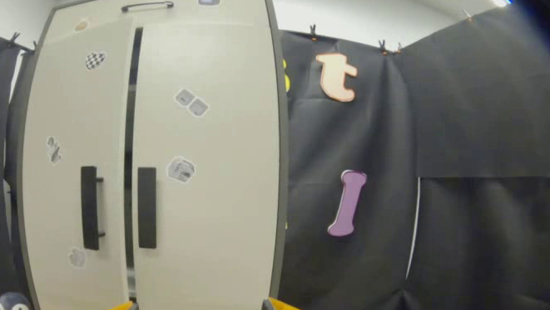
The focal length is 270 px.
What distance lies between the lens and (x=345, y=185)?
3.549 ft

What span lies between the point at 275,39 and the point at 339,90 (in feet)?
2.357

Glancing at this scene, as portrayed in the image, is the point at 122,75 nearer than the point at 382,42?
Yes

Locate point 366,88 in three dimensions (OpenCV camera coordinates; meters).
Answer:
(0.447, -0.359, 1.175)

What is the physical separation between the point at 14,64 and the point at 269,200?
1444 mm

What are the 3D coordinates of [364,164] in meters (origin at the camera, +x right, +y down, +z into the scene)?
(0.388, 0.031, 1.110)

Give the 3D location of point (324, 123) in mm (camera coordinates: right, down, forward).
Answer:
(215, -152, 1113)

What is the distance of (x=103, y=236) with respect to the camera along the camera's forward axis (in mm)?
342

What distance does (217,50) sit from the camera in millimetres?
451

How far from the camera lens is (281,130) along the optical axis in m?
0.467

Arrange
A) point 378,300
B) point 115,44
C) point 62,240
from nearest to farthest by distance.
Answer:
point 62,240 → point 115,44 → point 378,300

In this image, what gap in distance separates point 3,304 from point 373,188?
1.377 m

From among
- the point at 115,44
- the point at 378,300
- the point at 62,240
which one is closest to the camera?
the point at 62,240

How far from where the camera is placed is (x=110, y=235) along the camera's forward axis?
346 mm

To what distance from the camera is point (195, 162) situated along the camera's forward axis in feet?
1.340

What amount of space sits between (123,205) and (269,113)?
0.993 feet

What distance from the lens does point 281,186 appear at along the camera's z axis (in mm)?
456

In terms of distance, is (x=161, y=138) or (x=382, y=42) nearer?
(x=161, y=138)

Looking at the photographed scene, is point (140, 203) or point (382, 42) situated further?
point (382, 42)

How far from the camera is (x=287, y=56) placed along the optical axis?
1.152m

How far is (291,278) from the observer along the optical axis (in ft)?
3.243

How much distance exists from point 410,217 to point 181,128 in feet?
3.634

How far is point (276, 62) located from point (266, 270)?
429mm
